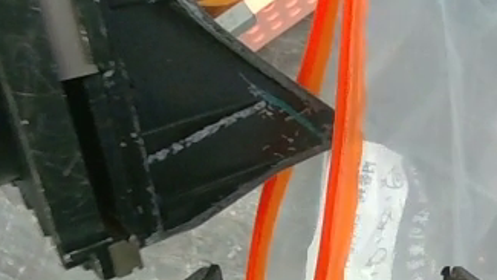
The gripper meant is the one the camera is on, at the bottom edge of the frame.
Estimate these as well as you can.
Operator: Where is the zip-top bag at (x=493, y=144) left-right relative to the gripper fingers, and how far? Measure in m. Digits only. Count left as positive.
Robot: -0.103
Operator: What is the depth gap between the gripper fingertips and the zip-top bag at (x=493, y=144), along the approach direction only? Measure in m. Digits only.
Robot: 0.192
